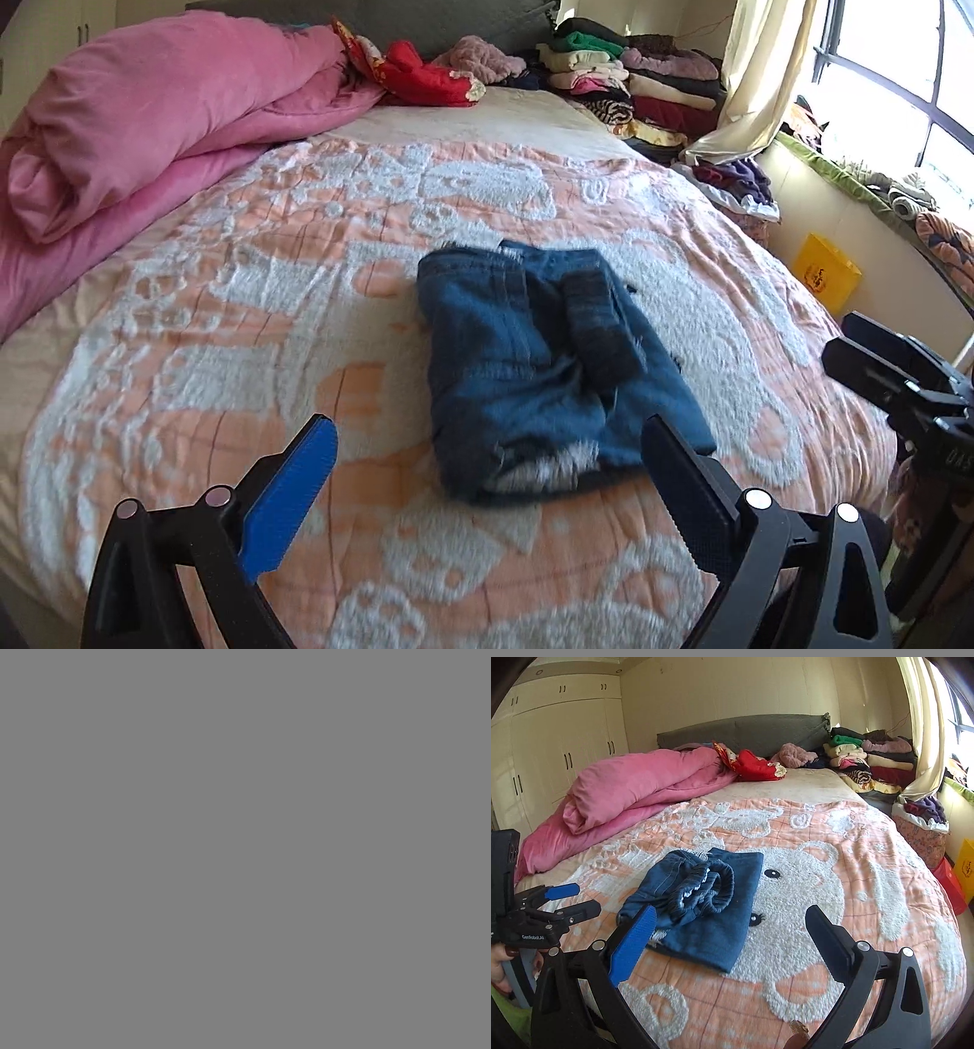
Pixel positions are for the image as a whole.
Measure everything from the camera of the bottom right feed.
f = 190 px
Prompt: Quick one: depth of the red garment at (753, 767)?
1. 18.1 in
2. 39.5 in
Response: 2

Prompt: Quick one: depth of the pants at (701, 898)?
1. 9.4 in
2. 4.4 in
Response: 1

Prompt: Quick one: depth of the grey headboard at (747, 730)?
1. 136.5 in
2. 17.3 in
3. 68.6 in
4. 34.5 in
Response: 3

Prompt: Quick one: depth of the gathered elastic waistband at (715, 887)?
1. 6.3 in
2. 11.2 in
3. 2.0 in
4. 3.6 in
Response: 2

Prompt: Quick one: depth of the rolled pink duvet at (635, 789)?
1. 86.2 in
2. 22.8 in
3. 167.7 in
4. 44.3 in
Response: 2

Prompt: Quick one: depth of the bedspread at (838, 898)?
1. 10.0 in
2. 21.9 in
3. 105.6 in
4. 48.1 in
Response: 1

